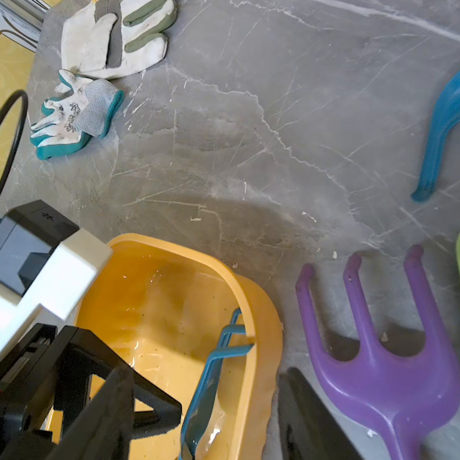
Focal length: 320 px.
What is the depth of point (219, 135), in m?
0.302
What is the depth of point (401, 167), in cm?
20.3
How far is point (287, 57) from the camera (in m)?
0.275
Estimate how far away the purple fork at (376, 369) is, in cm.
16.4
